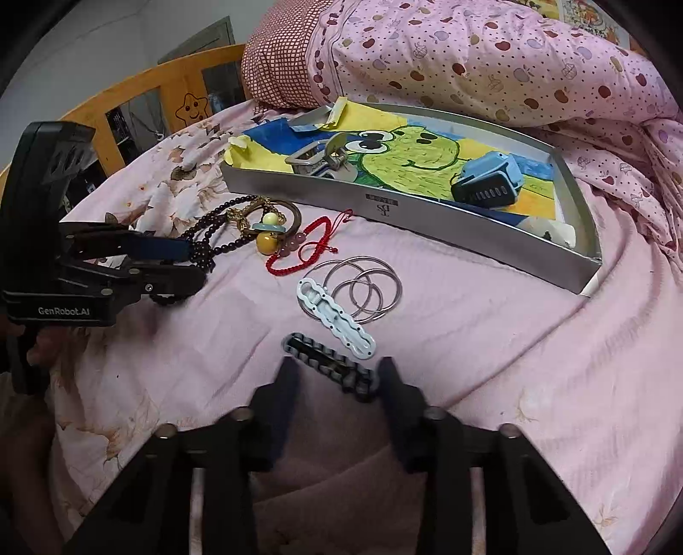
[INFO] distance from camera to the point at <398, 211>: 0.17 m.
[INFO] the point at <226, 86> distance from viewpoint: 1.16 m.
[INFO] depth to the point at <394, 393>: 0.09 m.
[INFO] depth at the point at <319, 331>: 0.14 m.
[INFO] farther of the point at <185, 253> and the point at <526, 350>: The point at <185, 253>.
